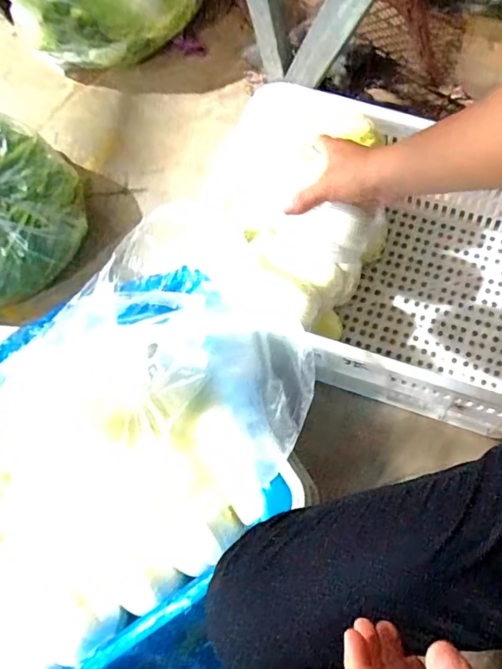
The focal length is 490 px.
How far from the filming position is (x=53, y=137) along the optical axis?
3.994 feet

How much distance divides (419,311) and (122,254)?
51.1 cm

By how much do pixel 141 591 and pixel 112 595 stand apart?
3.8 centimetres

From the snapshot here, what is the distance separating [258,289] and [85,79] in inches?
31.12

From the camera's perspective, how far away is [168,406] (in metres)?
0.50

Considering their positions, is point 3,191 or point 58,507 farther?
point 3,191

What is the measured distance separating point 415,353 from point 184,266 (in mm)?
425

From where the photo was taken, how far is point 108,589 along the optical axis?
696 mm

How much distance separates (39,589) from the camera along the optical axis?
70.7 centimetres

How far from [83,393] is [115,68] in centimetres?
80.4

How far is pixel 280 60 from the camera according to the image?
998 mm

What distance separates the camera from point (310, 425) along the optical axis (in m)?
0.83

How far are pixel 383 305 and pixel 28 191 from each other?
2.151ft

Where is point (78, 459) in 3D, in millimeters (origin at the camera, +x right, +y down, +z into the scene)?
(-219, 180, 731)

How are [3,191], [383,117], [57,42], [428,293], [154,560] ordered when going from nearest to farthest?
[154,560] → [383,117] → [428,293] → [3,191] → [57,42]

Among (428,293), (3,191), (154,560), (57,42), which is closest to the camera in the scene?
(154,560)

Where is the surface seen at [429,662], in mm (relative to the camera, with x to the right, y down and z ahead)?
(96, 177, 232)

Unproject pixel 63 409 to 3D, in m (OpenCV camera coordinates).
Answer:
(-0.230, 0.109, 0.718)

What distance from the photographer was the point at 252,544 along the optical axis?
469mm

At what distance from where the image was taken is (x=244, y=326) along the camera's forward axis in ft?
2.32

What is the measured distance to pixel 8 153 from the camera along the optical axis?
101.4cm

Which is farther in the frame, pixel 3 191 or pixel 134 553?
pixel 3 191

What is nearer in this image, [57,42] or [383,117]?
[383,117]
